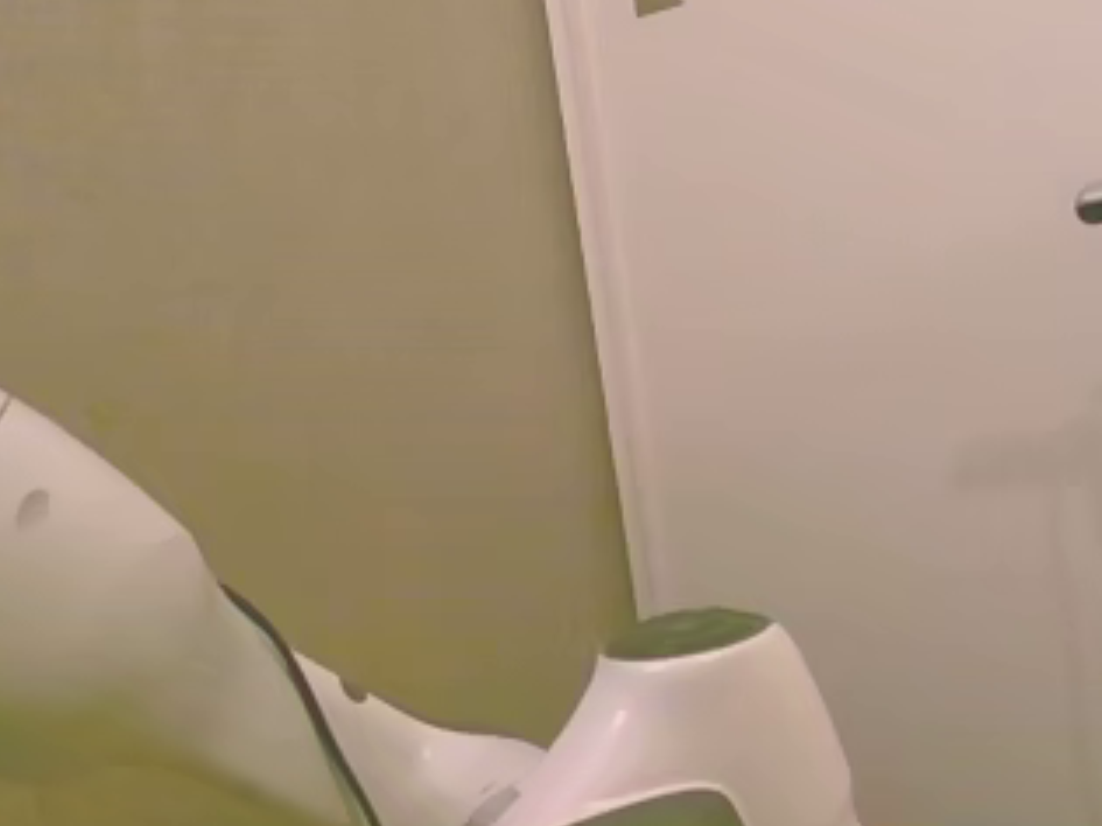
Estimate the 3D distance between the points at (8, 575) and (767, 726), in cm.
26.5
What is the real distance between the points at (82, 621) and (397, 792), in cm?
20.1
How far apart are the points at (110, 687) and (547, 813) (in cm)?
15.6
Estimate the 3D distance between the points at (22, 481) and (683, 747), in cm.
24.0
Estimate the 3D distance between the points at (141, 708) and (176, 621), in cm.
3.1
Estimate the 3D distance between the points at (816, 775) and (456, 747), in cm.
15.6
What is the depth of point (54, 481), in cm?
39.1
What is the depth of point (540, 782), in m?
0.508
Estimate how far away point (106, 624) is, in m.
0.396
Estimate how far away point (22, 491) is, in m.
0.383
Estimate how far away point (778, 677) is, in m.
0.528
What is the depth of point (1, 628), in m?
0.377
